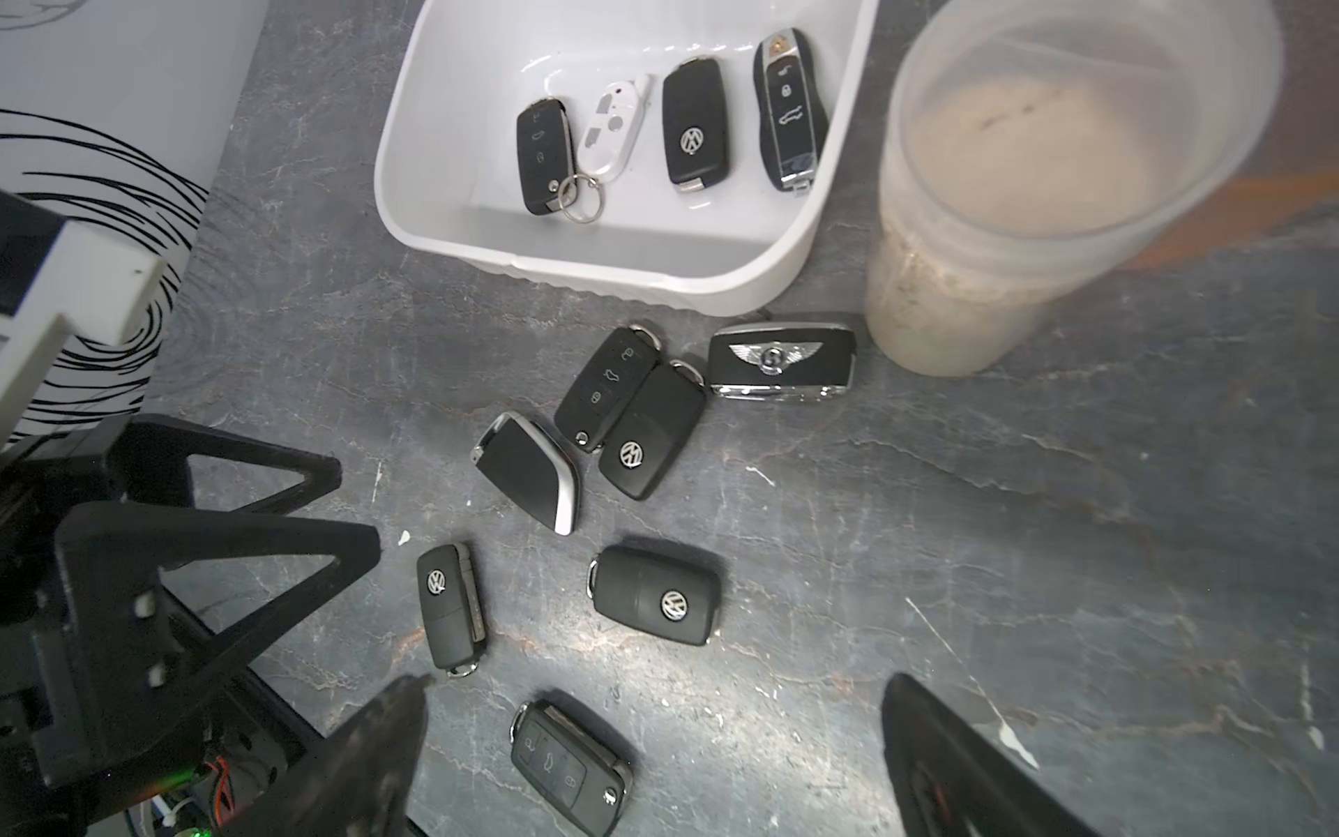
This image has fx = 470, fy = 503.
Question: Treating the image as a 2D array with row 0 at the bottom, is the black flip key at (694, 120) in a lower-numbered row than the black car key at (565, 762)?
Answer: no

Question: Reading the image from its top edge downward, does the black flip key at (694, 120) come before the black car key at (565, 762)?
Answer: yes

